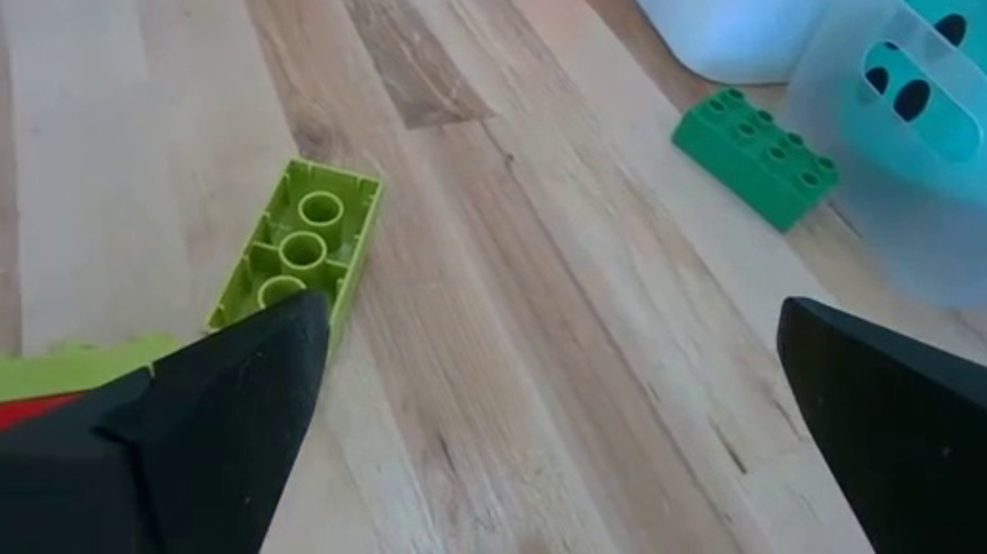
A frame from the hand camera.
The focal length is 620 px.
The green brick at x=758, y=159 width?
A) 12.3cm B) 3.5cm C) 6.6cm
B
